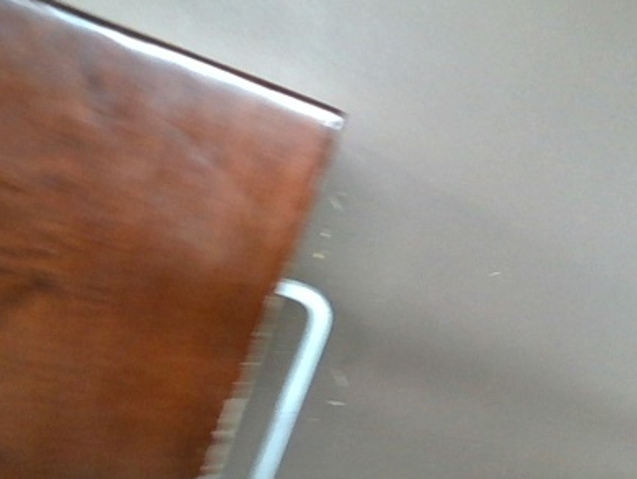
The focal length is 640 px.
handle pixel: column 287, row 409
